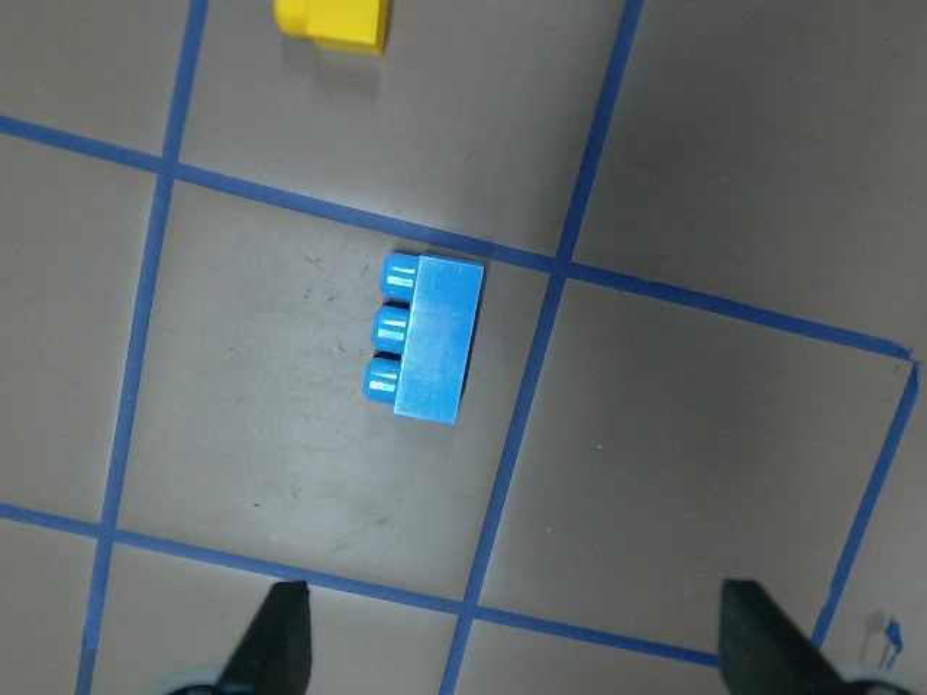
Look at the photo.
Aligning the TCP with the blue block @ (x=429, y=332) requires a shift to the left.
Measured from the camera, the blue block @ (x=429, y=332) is 389 millimeters away.
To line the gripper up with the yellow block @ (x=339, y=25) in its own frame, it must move 211 millimeters up.
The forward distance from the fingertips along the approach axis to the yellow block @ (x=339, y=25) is 233 millimeters.
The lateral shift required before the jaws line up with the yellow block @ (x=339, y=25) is 84 millimeters to the left.
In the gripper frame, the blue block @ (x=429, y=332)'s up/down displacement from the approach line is 42 millimeters up.
